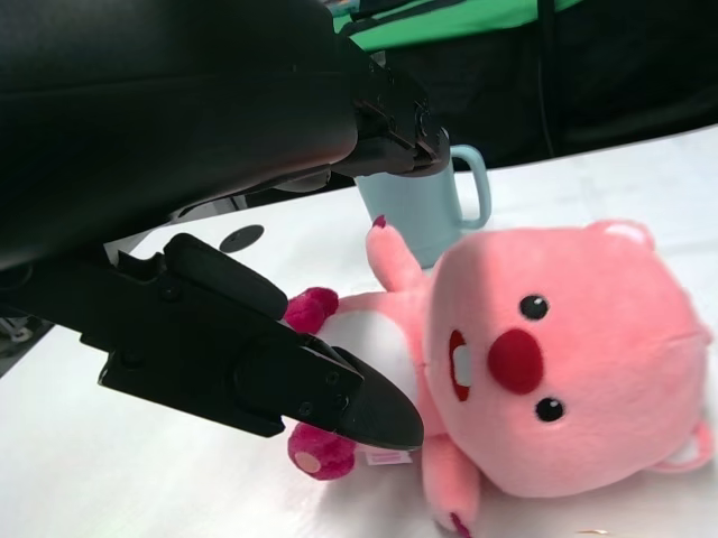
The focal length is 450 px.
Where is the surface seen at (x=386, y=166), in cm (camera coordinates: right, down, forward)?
(0.6, -3.1, 13.6)

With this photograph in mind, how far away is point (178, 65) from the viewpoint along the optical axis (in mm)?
61

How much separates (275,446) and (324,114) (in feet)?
0.805

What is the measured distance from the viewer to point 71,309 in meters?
0.076

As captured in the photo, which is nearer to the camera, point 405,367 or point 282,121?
point 282,121

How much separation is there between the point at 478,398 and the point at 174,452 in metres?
0.227

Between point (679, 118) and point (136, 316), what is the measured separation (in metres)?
0.793

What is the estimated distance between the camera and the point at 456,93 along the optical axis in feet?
2.400

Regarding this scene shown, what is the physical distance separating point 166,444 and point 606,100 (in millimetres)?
725

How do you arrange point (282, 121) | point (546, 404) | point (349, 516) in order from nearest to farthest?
point (282, 121)
point (546, 404)
point (349, 516)

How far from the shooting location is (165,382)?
0.280ft

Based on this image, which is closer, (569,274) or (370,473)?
(569,274)

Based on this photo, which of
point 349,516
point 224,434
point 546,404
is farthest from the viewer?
point 224,434

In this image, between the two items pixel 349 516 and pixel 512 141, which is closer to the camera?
pixel 349 516

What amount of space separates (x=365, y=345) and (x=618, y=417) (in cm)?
10.7

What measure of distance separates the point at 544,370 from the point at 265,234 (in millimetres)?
429

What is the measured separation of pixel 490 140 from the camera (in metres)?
0.755

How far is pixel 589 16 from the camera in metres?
0.621

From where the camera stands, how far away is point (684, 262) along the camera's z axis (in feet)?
0.955

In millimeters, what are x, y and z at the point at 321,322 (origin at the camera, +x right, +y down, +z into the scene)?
(-22, 27, 226)

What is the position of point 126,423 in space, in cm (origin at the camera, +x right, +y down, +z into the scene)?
(-18.4, 11.9, 34.0)

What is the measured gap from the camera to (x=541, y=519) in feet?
0.649

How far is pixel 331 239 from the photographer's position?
0.477m
